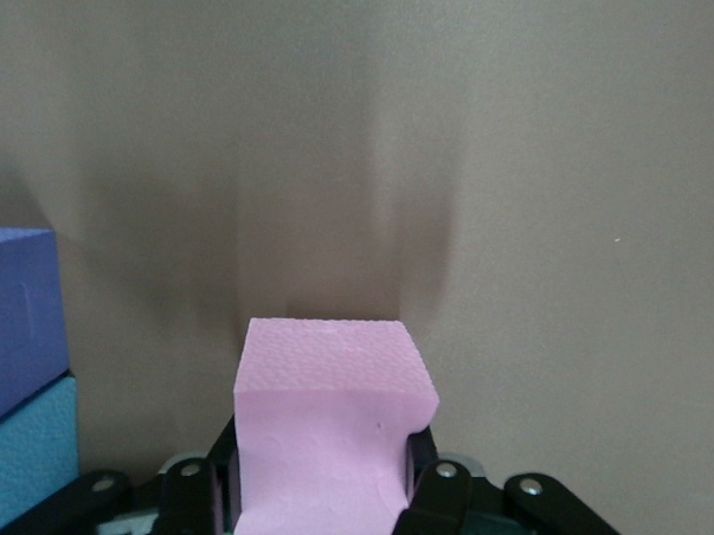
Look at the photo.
- Depth reading at point 349,339 in inches?
= 6.3
- Range to point 628,43 in inches?
= 6.6
- Measure the straight-line distance from point 349,339 to point 604,66. In inches, please.
= 5.4
- What is the direct line distance between point 319,159 and point 628,43 in inches?
= 4.7
- So how far away from us is point 621,42 in this picture in inches?
= 6.5
